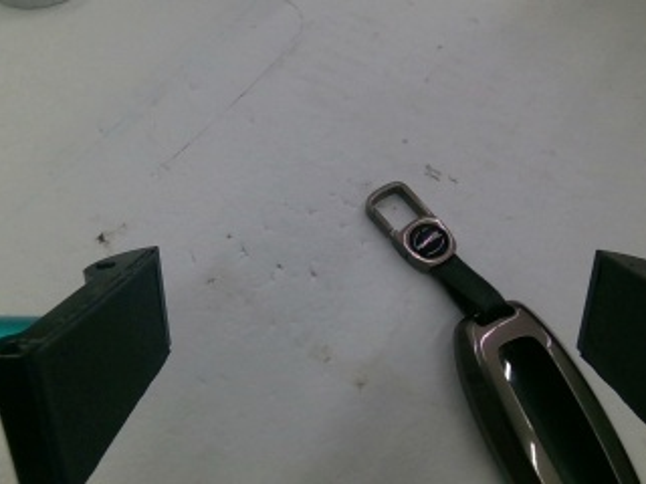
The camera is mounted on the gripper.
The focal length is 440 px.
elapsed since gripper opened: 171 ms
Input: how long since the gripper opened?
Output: 171 ms
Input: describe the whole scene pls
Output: A wrist or gripper camera looks down at a pale surface with scratches, specks and small stains. A dark, glossy fob on a strap and clip sits on the right side, running off the bottom of the frame. Black jaws come in from the left and right, and a bit of teal shows at the left edge.
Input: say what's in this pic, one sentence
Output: A key fob with a clip and short dark strap lies on a scuffed white surface, with two black gripper jaws at the sides of the frame.
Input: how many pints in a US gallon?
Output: 8 pints
Input: what is distance of the key fob at (535,396) to the camera
Answer in a sentence.
Output: I'd estimate 14.4 centimeters.
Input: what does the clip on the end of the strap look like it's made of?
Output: Grey metal
